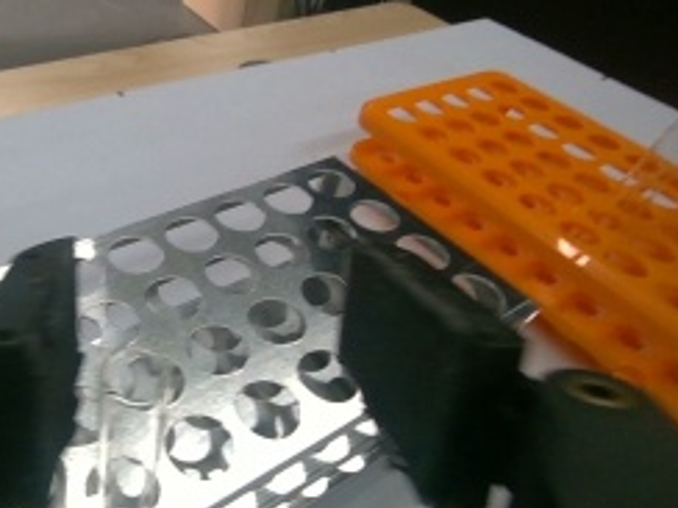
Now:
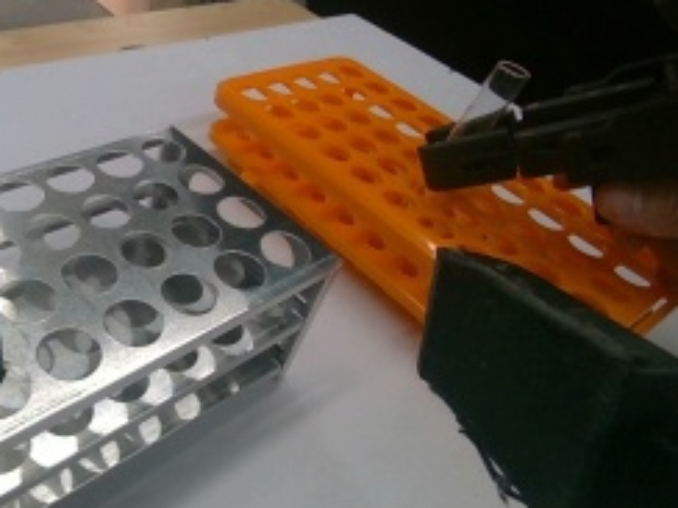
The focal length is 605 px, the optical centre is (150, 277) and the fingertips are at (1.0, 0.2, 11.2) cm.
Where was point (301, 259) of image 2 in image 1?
[494, 306]
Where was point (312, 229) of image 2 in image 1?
[487, 266]
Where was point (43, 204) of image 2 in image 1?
[218, 243]
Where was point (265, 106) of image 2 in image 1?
[415, 128]
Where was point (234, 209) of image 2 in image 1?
[414, 249]
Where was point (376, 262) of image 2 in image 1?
[549, 299]
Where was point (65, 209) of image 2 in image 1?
[241, 249]
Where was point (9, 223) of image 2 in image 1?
[188, 264]
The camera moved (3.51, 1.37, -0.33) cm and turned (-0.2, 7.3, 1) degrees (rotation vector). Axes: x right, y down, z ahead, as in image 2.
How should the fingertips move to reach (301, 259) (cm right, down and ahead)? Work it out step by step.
Match in image 1: (494, 306)
Lens distortion: small
Without the rotation = (494, 306) rotated by (0.2, -7.3, -1) degrees = (399, 297)
Shift in x = 399 − 301 = 98 px
Pixels from centre = 399 − 150 = 249 px
Depth = (focal length × move right − pixels from centre × move ahead) / shift = (605 × 3.51 − 249 × (-0.33)) / 98 = (2123.55 − (-82.17)) / 98 = 2205.72 / 98 = 22.5 cm
Right of the camera = (x − centre x) × depth / focal length = (301 − 150) × 22.5 / 605 = 5.6 cm
Down from the camera = (y − centre y) × depth / focal length = (259 − 277) × 22.5 / 605 = -0.7 cm
Offset = (right, down, depth) − fingertips = (5.6, -0.7, 22.5) − (1.0, 0.2, 11.2) = (4.6, -0.9, 11.3) cm
Would the fingertips close on that exact spot? no
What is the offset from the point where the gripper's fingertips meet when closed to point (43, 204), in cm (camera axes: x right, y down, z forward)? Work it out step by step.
Match in image 1: (218, 243)
Lens distortion: small
Without the rotation = (218, 243) rotated by (0.2, -7.3, -1) degrees = (140, 241)
Shift in x = 140 − 43 = 97 px
Pixels from centre = 140 − 150 = -10 px
Depth = (focal length × move right − pixels from centre × move ahead) / shift = (605 × 3.51 − (-10) × (-0.33)) / 97 = (2123.55 − 3.3) / 97 = 2120.25 / 97 = 21.9 cm
Right of the camera = (x − centre x) × depth / focal length = (43 − 150) × 21.9 / 605 = -3.9 cm
Down from the camera = (y − centre y) × depth / focal length = (204 − 277) × 21.9 / 605 = -2.6 cm
Offset = (right, down, depth) − fingertips = (-3.9, -2.6, 21.9) − (1.0, 0.2, 11.2) = (-4.9, -2.8, 10.7) cm
Would the fingertips close on that exact spot? no
